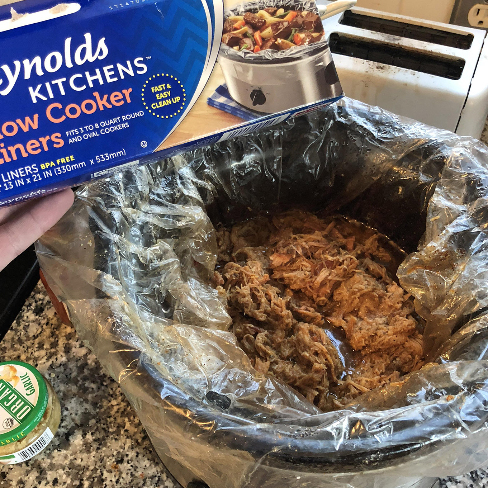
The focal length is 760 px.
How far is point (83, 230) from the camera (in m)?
0.548
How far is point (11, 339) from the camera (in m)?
0.638
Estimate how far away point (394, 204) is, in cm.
67.1
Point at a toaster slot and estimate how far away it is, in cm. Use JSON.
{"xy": [396, 56], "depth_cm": 72.4}
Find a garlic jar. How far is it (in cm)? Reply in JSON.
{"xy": [10, 412], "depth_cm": 54.7}
